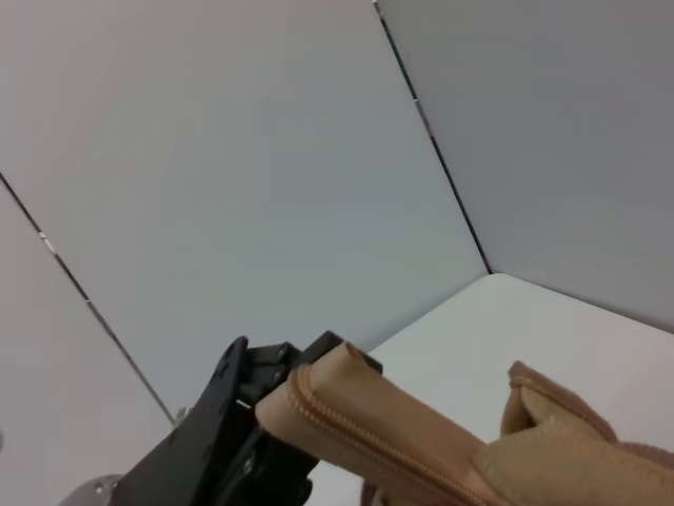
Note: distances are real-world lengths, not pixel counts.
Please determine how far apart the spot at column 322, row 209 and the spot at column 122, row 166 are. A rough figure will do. 204 mm.
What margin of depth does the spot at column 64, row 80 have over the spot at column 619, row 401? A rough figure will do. 100 mm.
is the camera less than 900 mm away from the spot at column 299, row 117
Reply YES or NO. YES.
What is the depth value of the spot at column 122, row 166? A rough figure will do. 608 mm.
